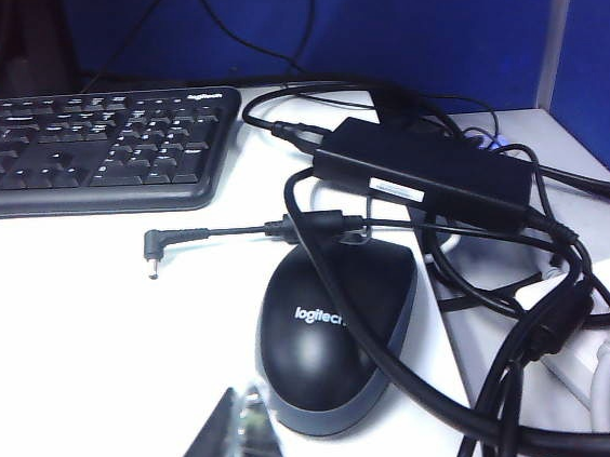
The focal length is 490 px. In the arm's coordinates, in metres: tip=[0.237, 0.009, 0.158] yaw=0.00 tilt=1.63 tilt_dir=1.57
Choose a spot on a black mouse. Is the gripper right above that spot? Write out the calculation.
Black mouse: pixel (335, 338)
Where the gripper would land: below the picture
Gap right in the picture ≈ 0.020 m
Gap up in the picture ≈ 0.071 m
Picture right, in the arm's axes = (cos(yaw), sin(yaw)) = (cos(0.00), sin(0.00)) = (1.000, 0.000)
Picture up, in the arm's axes = (-sin(yaw), cos(yaw)) = (0.000, 1.000)
Move = gap right × picture right + gap up × picture up = 0.020 × (1.000, 0.000) + 0.071 × (0.000, 1.000) = (0.020, 0.071) m
New position = tip + move = (0.237, 0.009) + (0.020, 0.071) = (0.257, 0.080) m
Length of the move = √(0.020² + 0.071²) = 0.074 m
Lined up (within 0.02 m)? 0.074 ≥ 0.02, so no
